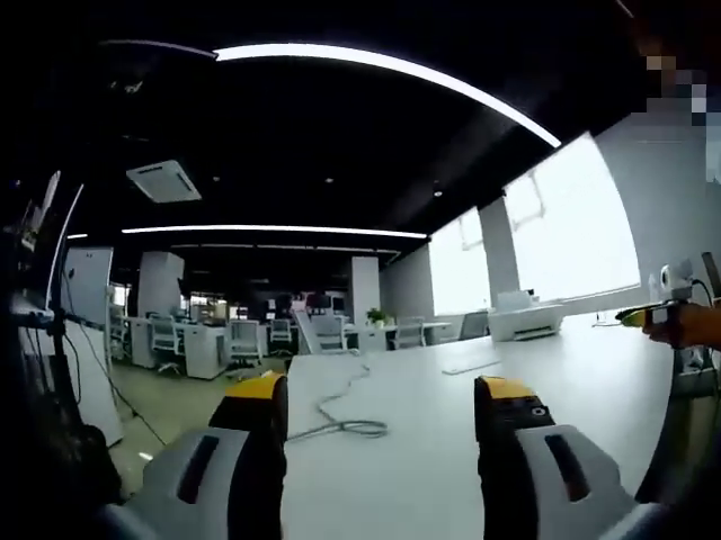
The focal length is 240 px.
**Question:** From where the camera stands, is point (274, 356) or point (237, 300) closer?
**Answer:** Point (237, 300)

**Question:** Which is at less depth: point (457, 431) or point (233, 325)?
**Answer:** Point (457, 431)

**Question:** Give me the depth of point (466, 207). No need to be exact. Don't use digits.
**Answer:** Three hundred ninety-two centimetres

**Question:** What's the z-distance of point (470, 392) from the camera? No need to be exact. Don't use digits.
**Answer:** Forty-three centimetres

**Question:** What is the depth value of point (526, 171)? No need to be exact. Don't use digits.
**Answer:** Two hundred fifty-seven centimetres

